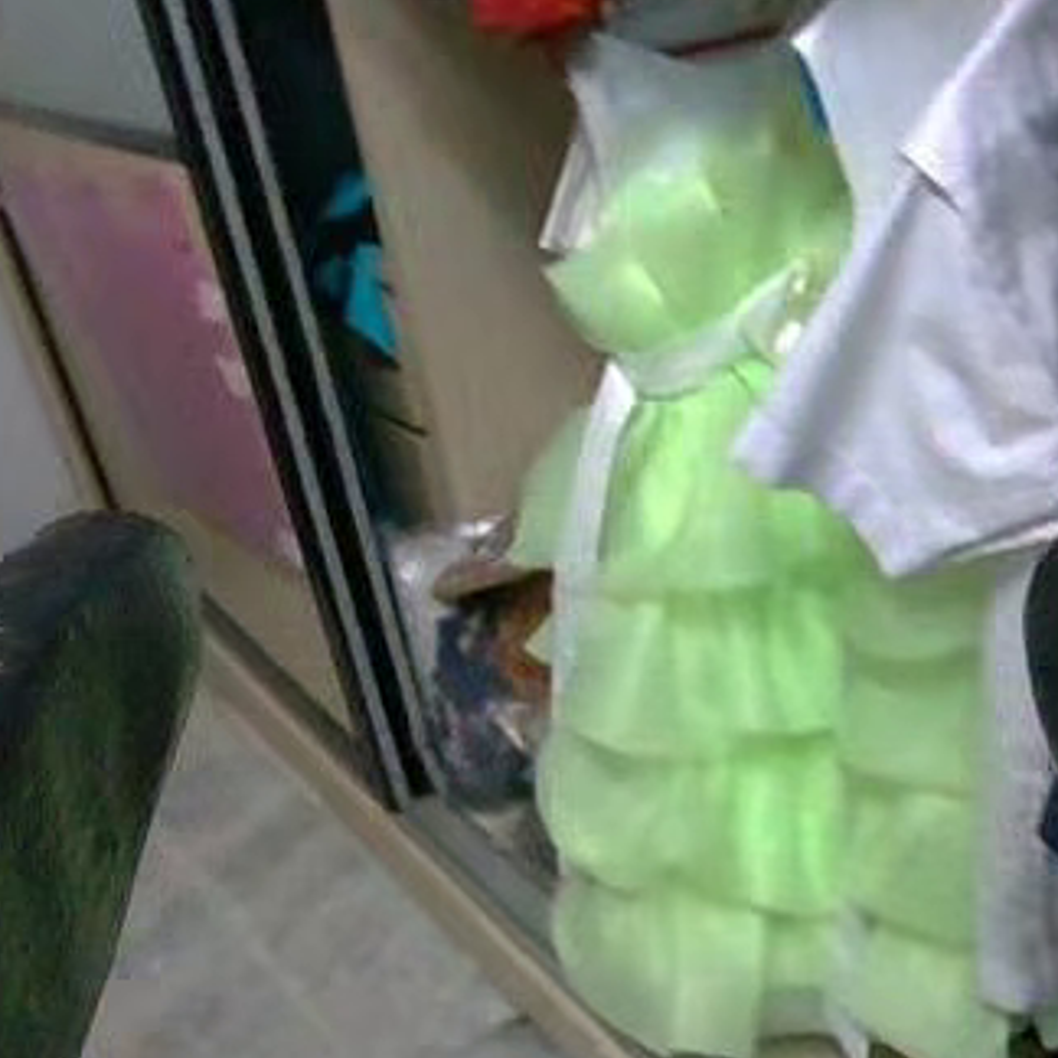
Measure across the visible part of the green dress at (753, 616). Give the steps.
True size ≈ 54.1 cm
Opposite edges: (703, 131), (797, 1031)
Size in pixels = sqrt((797 - 703)^2 + (1031 - 131)^2) = 905 px
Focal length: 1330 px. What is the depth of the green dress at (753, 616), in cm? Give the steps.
Depth = focal length * true size / size in pixels = 1330 * 54.1 / 905 = 79.5 cm
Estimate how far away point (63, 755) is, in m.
0.073
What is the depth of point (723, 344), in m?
0.754
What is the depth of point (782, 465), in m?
0.620
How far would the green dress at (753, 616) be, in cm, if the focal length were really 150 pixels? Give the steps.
Depth = focal length * true size / size in pixels = 150 * 54.1 / 905 = 9.0 cm
